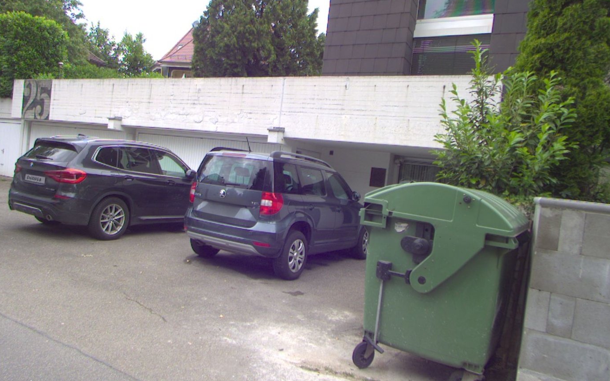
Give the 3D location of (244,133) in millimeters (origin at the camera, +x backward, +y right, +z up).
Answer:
(-10373, -1474, 1321)

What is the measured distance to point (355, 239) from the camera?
7713 mm

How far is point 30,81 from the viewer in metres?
14.1

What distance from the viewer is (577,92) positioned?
178 inches

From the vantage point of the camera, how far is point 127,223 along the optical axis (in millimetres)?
7213

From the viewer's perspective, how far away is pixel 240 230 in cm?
558

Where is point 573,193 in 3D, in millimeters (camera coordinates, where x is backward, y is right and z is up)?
(-4511, 2571, -28)

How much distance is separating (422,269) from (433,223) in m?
0.32

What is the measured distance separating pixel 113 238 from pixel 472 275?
5.82 meters

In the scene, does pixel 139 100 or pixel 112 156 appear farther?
pixel 139 100

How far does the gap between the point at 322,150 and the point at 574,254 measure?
30.5ft

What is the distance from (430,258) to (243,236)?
2.94 m

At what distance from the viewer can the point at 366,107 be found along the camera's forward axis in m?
9.06

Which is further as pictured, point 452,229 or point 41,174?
point 41,174

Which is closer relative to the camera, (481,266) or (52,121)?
(481,266)

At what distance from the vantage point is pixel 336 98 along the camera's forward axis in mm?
9360

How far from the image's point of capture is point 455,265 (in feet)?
9.93

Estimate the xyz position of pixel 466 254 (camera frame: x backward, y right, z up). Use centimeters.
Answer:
(-300, 105, -40)

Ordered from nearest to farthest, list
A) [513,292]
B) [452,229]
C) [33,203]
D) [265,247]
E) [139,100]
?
1. [452,229]
2. [513,292]
3. [265,247]
4. [33,203]
5. [139,100]

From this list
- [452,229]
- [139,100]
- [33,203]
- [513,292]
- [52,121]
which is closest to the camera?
[452,229]

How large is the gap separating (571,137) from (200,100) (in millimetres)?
8472

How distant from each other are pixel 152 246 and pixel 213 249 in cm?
112

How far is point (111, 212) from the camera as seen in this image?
696 cm
